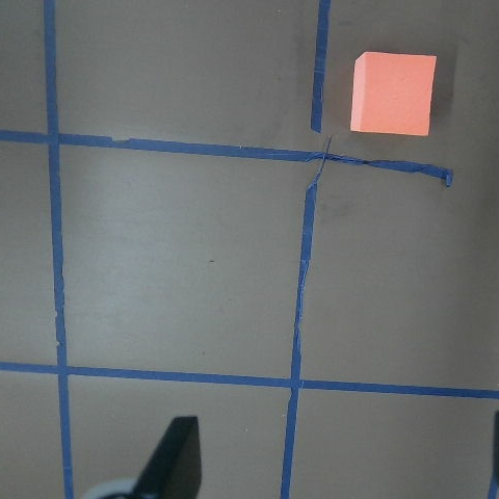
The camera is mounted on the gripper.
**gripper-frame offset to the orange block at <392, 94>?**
Right: 5.4cm, up: 16.0cm, forward: 24.7cm.

